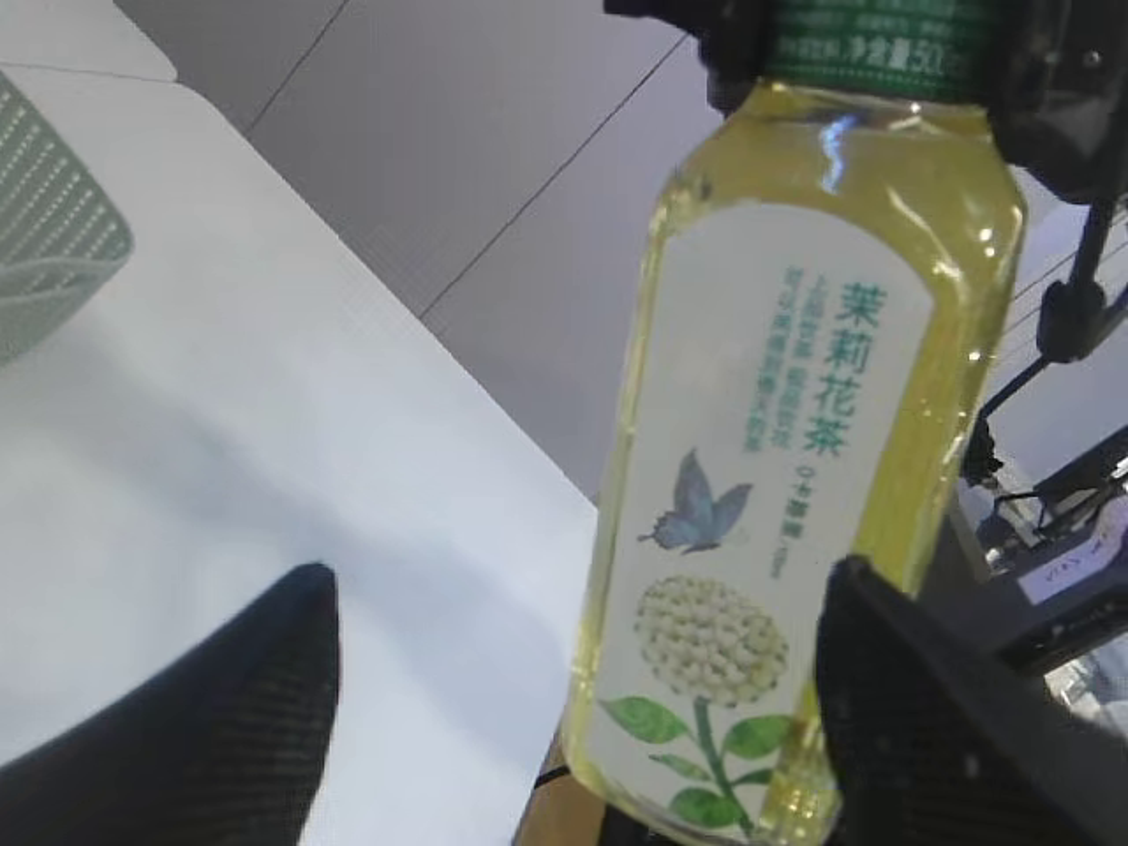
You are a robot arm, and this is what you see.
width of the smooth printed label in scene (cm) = 4
